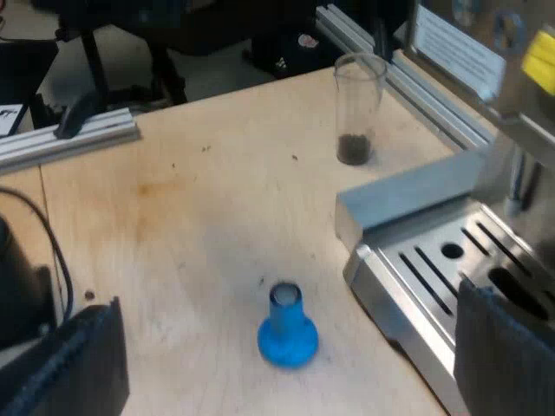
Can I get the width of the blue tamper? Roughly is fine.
Roughly 4 centimeters.

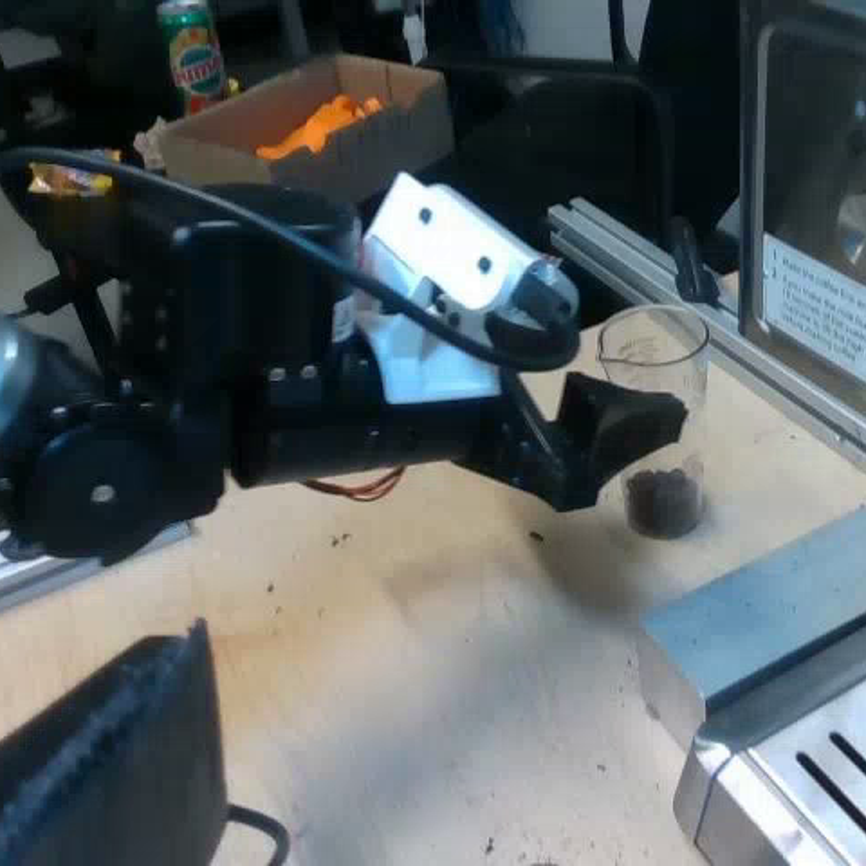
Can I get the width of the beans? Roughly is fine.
Roughly 4 centimeters.

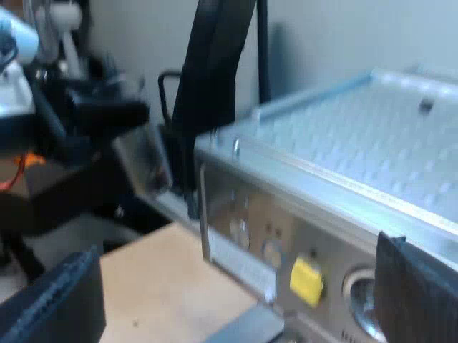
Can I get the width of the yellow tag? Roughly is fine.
Roughly 2 centimeters.

